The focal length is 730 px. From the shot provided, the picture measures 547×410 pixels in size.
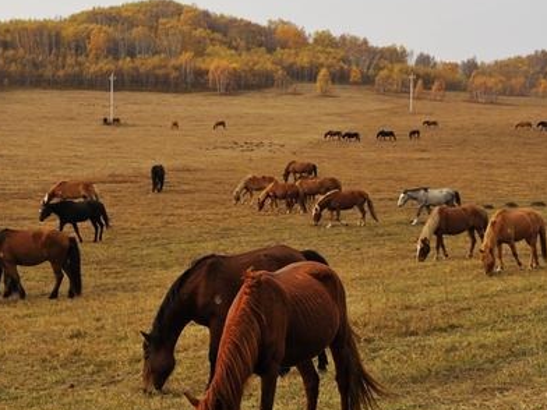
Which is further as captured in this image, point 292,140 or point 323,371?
point 292,140

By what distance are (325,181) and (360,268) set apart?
40.3 ft

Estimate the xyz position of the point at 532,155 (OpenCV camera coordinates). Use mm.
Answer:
(18349, -3524, 53336)

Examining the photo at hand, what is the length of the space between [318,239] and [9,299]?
33.1 ft

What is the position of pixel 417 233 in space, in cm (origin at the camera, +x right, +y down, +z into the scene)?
(460, 91, 2375)

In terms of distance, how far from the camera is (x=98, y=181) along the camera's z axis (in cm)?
3702

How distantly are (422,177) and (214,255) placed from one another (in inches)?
1321

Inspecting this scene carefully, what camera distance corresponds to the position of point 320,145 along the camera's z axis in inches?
2323

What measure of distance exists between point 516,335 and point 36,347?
24.1ft

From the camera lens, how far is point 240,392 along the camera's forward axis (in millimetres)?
5054

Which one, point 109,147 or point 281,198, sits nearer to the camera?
point 281,198

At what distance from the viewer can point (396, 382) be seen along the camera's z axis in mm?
8989

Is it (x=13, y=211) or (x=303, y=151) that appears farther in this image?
(x=303, y=151)

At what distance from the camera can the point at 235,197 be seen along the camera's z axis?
31114 mm

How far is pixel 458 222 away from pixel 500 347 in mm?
9232

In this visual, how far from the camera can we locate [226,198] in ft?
107

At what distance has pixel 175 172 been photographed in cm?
4142

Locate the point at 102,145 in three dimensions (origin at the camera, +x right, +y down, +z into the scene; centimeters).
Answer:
(-1309, -454, 5548)

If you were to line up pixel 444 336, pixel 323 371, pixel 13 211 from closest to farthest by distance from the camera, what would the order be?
pixel 323 371
pixel 444 336
pixel 13 211

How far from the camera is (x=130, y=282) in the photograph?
17.2m

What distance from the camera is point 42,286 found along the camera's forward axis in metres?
17.0

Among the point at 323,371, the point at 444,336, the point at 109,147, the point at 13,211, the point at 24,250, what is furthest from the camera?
the point at 109,147

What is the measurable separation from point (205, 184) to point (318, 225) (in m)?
12.4
